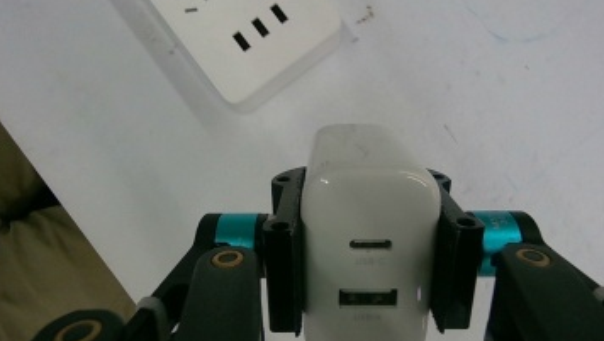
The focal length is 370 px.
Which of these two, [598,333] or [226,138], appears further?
[226,138]

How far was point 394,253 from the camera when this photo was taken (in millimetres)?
82

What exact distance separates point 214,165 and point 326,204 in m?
0.181

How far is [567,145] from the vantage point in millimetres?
238

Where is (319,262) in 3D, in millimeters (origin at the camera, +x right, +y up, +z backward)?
(4, -21, -83)

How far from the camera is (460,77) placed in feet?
0.798

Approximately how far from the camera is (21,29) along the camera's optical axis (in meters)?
0.258

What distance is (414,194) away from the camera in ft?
0.255

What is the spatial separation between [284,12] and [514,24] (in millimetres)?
156

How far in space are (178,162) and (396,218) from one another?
7.85 inches

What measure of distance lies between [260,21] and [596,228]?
0.838 feet

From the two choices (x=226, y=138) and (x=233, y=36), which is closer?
(x=233, y=36)

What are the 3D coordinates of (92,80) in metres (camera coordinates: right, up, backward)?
(-0.141, 0.061, -0.255)

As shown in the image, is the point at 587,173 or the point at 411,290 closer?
the point at 411,290

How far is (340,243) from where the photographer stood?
81mm

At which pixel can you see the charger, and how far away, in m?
(370,262), 0.082 m

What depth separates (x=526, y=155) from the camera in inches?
9.42

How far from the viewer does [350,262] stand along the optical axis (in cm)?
8.3
